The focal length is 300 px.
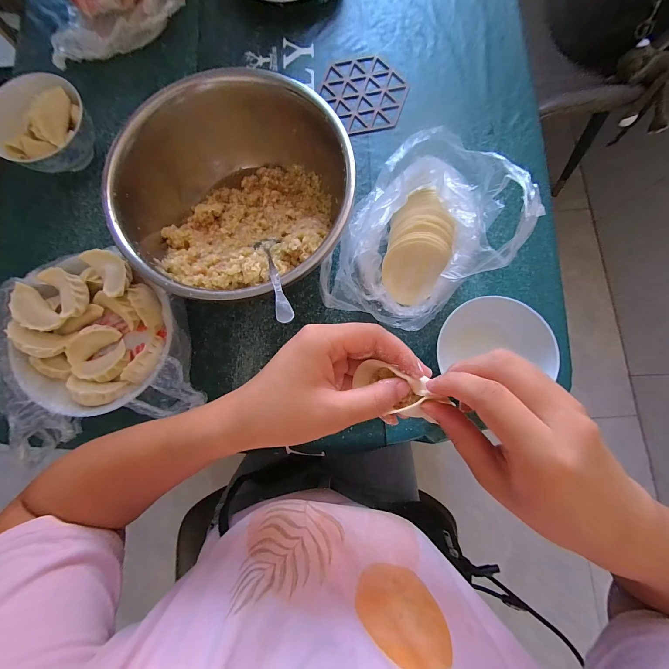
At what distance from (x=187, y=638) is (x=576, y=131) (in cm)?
155.6

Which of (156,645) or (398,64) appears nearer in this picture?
(156,645)

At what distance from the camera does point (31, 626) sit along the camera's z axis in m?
0.161

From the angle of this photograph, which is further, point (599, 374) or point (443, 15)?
point (599, 374)

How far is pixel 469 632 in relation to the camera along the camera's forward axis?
19.7 cm

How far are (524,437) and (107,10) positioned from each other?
2.501ft

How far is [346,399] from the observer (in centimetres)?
17.4

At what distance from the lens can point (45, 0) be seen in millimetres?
490

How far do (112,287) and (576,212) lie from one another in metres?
1.514

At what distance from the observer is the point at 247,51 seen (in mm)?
463

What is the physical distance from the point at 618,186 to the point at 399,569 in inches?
55.25

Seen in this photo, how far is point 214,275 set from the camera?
319 mm

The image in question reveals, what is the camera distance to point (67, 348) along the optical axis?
14.22 inches

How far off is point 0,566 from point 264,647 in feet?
0.539

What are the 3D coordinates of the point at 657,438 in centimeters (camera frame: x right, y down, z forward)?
(109.4, 35.4, 101.4)

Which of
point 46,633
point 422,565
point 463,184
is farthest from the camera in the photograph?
point 463,184

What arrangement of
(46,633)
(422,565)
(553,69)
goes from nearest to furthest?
(46,633), (422,565), (553,69)

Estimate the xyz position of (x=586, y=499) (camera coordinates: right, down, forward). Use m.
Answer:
(0.121, 0.079, 0.144)

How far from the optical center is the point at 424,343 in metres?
0.384

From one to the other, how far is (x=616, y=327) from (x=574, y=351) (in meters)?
0.168

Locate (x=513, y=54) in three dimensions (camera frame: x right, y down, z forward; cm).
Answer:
(26.6, -41.5, 44.4)

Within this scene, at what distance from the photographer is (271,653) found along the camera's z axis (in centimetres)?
17.0

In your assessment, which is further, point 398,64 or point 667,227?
point 667,227
